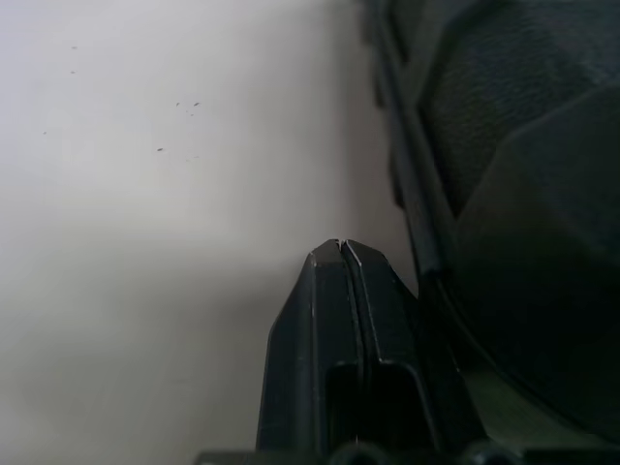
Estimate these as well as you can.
Prompt: am i right that point (302, 144) is further from camera than point (419, 137)
Response: yes

Prompt: Is the distance from the camera to point (480, 116) greater than the distance to point (182, 114)?
Response: no

Prompt: What distance is point (540, 196) from the camera at? A rough figure will do. Write numbers in words.
Response: two inches

Prompt: Check the photo: how much farther is point (378, 32) than point (538, 389)? A rough figure will do. Write numbers in words.
Response: two inches

Prompt: What's the spatial distance between point (538, 389) and point (302, 144)? A rough figure will do. Write numbers in words.
Response: four inches

